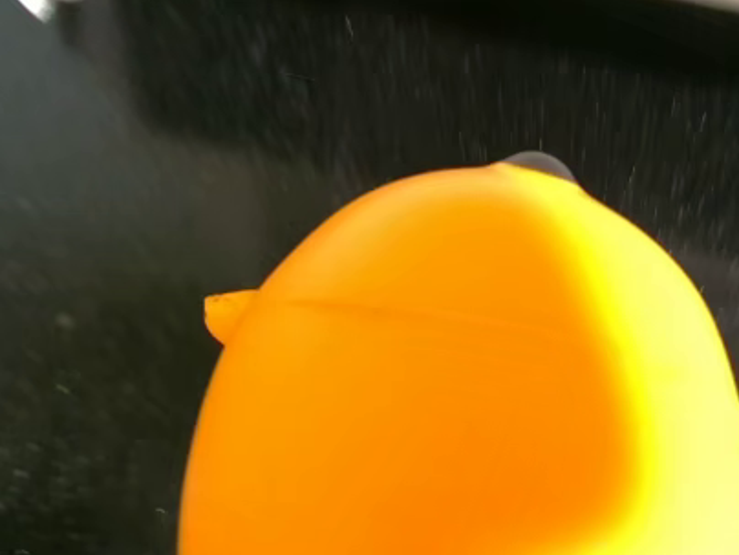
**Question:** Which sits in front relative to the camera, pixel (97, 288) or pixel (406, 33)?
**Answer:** Pixel (97, 288)

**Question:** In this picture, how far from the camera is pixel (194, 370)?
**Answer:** Roughly 215 mm

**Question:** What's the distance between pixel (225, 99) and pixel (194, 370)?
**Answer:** Roughly 118 mm

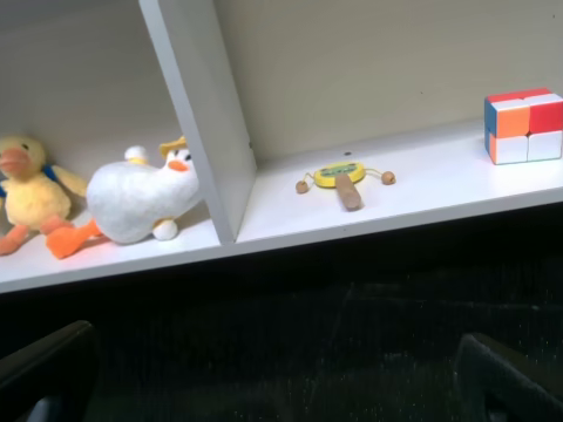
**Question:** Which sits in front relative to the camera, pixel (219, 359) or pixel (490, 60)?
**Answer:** Pixel (219, 359)

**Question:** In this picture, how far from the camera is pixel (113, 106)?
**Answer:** Roughly 424 mm

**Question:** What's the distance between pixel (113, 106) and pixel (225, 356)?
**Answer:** Roughly 294 mm

